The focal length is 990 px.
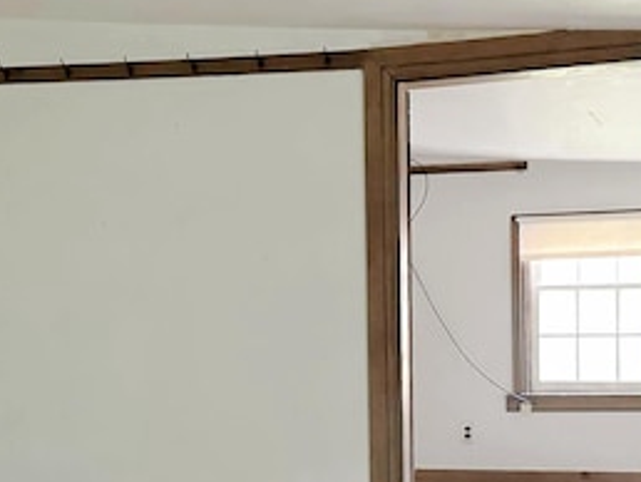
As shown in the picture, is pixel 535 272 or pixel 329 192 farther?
pixel 535 272

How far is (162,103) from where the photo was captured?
347 centimetres

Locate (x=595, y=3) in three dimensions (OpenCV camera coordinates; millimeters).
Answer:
(775, -659, 2852)

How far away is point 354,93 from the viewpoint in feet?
10.9

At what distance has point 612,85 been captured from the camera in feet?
14.0

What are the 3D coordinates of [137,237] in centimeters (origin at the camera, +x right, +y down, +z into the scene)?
(-63, -1, 345)

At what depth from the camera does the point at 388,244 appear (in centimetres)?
326

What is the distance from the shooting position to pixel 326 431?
10.7 feet

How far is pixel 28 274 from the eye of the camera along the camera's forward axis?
352cm

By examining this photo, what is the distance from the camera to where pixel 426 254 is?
7.14m

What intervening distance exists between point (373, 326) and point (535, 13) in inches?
42.7

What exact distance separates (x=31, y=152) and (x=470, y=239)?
4.11m

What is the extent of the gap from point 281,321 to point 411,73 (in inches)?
36.3

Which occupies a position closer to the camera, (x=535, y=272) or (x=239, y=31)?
(x=239, y=31)

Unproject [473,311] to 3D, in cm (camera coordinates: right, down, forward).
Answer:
(110, 52, 703)

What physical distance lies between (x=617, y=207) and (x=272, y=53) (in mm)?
4103

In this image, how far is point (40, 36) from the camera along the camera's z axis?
11.7ft

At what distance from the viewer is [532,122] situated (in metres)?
5.21

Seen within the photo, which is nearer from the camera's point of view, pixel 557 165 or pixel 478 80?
pixel 478 80

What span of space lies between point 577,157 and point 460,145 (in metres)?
0.94

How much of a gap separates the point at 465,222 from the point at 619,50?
394 centimetres
